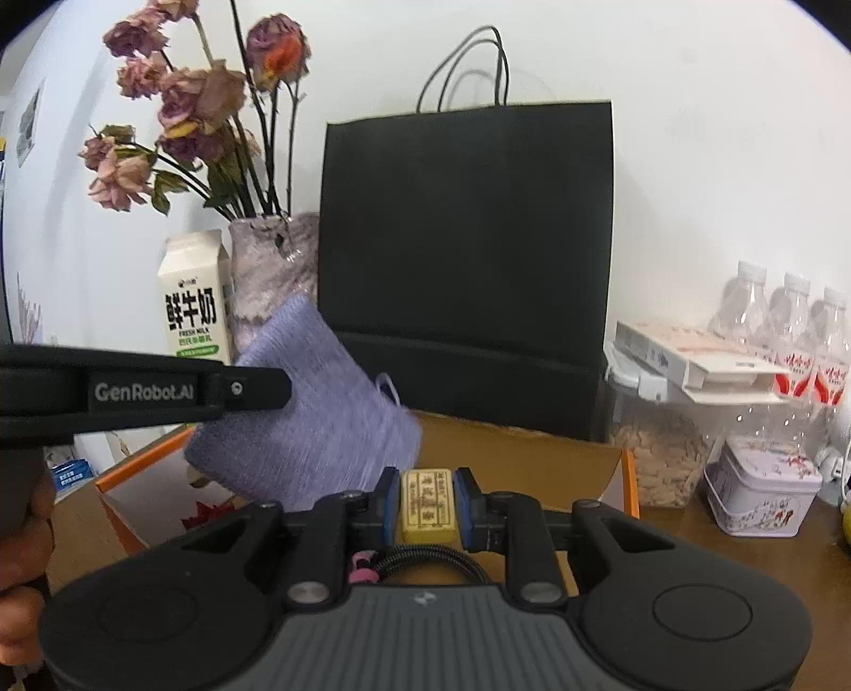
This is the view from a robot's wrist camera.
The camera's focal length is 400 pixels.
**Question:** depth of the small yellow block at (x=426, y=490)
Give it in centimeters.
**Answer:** 11.0

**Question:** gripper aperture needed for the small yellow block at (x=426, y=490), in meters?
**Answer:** 0.015

